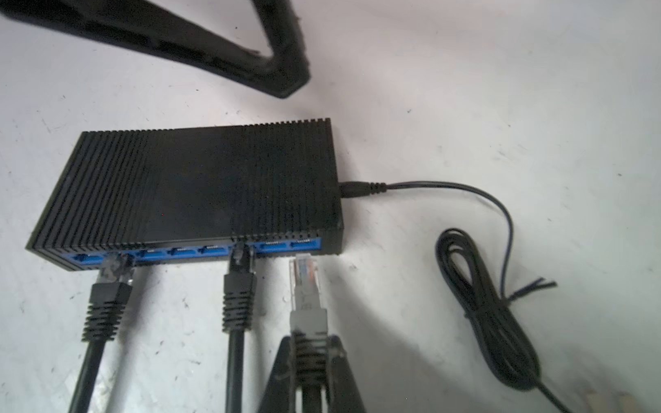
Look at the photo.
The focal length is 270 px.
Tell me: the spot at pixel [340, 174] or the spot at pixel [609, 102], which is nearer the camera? That's the spot at pixel [340, 174].
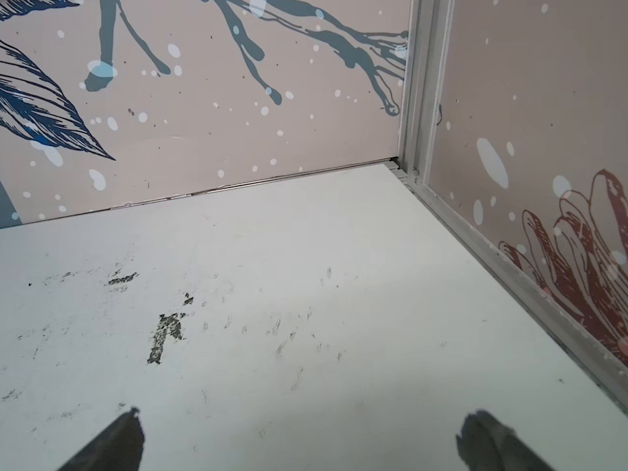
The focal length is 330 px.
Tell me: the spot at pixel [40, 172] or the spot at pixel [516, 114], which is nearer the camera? That's the spot at pixel [516, 114].
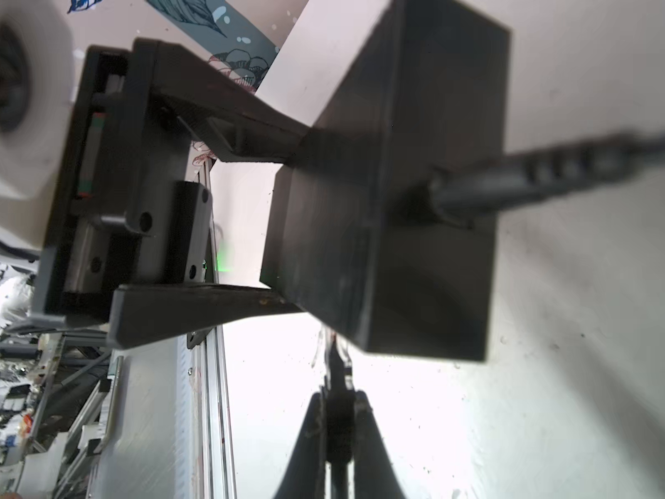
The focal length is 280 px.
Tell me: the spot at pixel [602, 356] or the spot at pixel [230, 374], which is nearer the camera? That's the spot at pixel [602, 356].
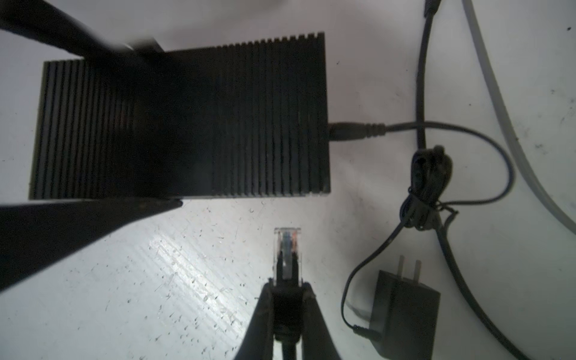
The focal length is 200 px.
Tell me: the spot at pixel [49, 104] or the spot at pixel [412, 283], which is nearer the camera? That's the spot at pixel [49, 104].
